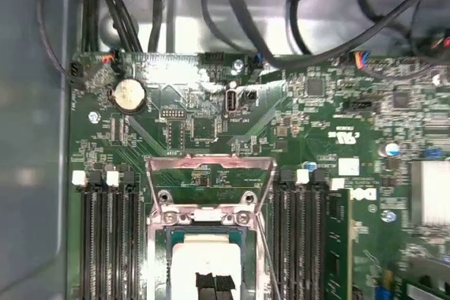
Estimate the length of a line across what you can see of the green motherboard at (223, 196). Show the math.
Actual size ~ 23.3 cm
Edge pixels: (69, 196), (427, 196)
Size in pixels = 427 - 69 = 358 px
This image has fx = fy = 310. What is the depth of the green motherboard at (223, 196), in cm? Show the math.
Distance = focal length * actual size / size in pixels = 310 * 23.3 / 358 = 20.2 cm
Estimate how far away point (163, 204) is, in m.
0.205
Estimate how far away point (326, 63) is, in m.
0.211
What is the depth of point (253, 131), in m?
0.209
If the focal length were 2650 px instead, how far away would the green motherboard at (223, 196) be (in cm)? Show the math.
Distance = focal length * actual size / size in pixels = 2650 * 23.3 / 358 = 172.5 cm
